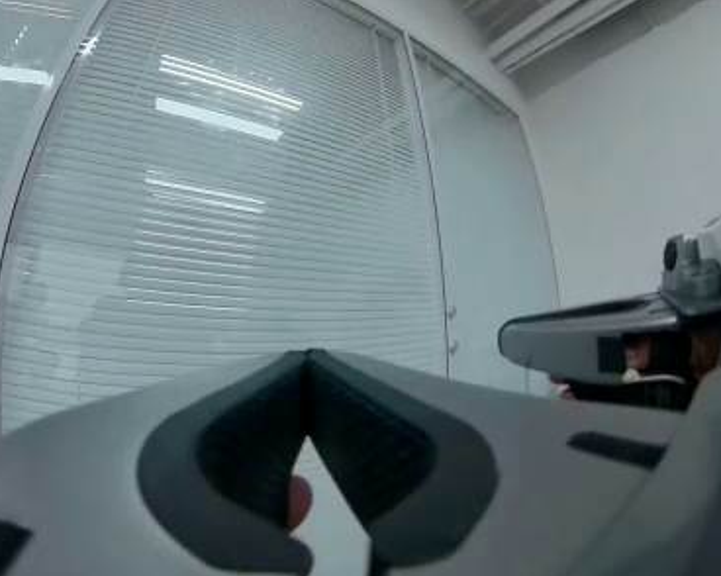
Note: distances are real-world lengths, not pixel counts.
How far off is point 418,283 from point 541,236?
3.165 feet

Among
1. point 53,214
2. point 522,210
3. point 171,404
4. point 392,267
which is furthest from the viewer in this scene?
point 522,210

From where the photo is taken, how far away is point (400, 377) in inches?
3.68

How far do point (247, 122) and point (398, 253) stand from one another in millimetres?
455

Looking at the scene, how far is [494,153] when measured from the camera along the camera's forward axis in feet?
3.689

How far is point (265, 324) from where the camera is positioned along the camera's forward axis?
50.6cm

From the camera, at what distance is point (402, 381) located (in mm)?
91

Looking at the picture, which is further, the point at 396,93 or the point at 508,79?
the point at 508,79

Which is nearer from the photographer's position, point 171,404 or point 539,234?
point 171,404

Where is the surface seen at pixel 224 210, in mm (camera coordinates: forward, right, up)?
(456, -232, 126)

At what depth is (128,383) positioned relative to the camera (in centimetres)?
36.4

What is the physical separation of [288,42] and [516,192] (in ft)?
3.614

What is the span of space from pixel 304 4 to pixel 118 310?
0.877 meters

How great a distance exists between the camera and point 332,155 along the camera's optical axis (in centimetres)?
60.5

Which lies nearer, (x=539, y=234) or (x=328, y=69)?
(x=328, y=69)

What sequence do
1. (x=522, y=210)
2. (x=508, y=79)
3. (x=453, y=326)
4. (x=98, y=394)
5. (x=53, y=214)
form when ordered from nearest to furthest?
(x=53, y=214) → (x=98, y=394) → (x=453, y=326) → (x=522, y=210) → (x=508, y=79)

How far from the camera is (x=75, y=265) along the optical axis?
0.309 m

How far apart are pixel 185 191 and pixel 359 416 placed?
0.470 m

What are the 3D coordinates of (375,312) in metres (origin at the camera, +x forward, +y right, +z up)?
(0.667, 0.032, -0.054)

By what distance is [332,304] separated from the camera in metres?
0.595

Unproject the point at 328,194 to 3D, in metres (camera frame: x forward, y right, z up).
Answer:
(0.596, -0.065, 0.194)

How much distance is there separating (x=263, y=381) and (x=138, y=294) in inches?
16.20

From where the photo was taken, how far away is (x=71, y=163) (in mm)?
288
